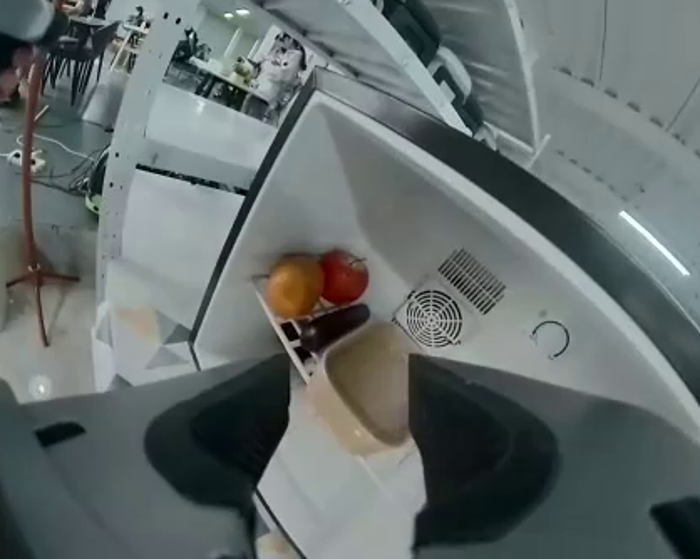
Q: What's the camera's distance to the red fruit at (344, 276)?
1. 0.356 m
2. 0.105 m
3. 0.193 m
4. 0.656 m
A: 1. 0.356 m
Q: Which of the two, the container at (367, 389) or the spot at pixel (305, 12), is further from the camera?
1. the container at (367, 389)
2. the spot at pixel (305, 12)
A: 2. the spot at pixel (305, 12)
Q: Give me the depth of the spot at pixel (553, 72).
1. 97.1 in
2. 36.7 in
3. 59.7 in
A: 3. 59.7 in
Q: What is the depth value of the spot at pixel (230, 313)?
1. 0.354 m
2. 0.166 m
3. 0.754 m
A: 1. 0.354 m
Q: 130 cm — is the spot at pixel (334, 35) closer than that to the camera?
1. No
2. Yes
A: 2. Yes
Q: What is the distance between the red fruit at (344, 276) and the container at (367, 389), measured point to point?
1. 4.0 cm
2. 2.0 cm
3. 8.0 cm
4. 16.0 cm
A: 4. 16.0 cm
